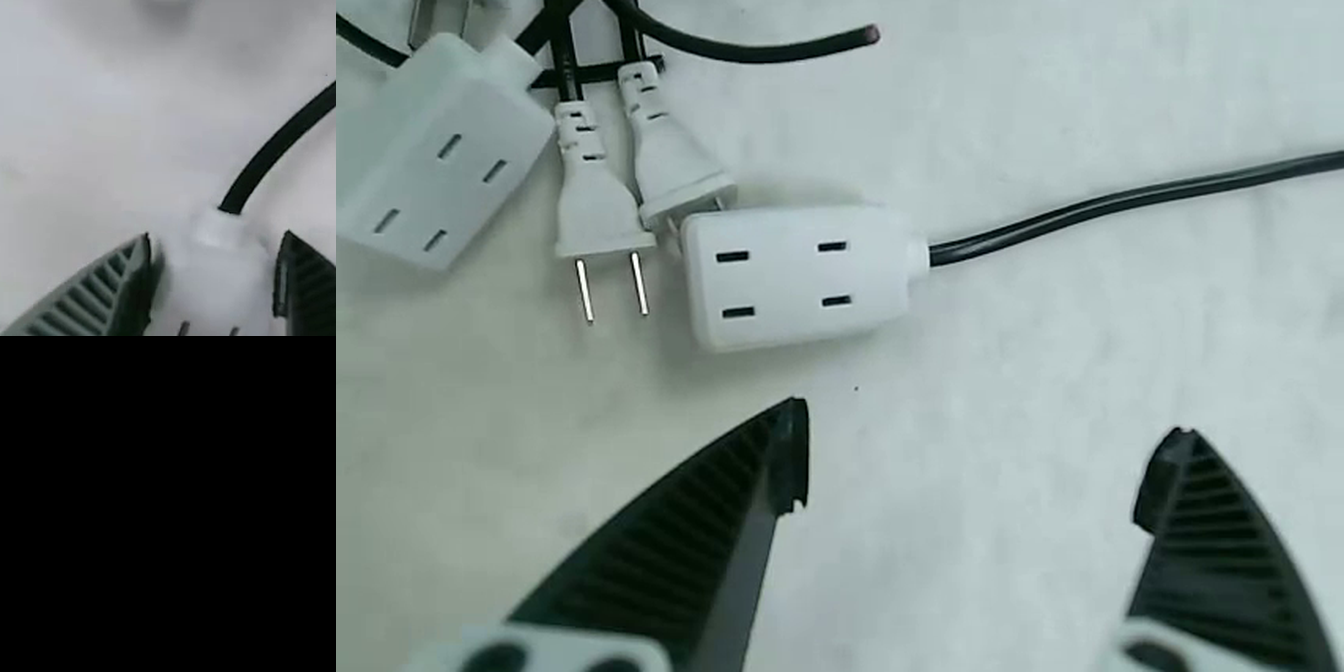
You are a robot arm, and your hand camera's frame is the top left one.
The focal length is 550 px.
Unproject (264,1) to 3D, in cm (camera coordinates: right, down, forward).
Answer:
(2.0, -3.5, 11.5)

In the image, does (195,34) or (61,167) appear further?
(61,167)

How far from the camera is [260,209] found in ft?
0.434

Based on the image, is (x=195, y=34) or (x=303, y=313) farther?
(x=195, y=34)

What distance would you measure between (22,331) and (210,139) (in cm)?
6.0

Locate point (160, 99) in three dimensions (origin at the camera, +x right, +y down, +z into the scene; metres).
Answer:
(-0.002, -0.016, 0.130)

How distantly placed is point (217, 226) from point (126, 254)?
20 millimetres

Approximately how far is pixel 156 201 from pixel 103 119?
24 millimetres

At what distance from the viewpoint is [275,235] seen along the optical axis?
0.133 meters

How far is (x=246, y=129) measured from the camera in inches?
4.97

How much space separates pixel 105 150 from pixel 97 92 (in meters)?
0.015

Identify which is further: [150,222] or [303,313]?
[150,222]

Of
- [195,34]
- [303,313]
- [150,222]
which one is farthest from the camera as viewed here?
[150,222]

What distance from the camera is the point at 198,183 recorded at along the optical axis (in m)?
0.135

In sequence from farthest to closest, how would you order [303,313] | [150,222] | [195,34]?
[150,222], [195,34], [303,313]

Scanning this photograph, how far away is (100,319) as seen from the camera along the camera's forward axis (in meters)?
0.099

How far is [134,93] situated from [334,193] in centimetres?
5.2

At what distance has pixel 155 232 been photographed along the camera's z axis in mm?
144

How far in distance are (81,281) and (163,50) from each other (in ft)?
0.178

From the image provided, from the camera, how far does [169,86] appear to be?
128 mm

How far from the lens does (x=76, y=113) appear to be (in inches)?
5.46

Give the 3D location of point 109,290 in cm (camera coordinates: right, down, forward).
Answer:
(-1.1, 2.3, 10.7)

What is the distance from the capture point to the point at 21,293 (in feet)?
0.542
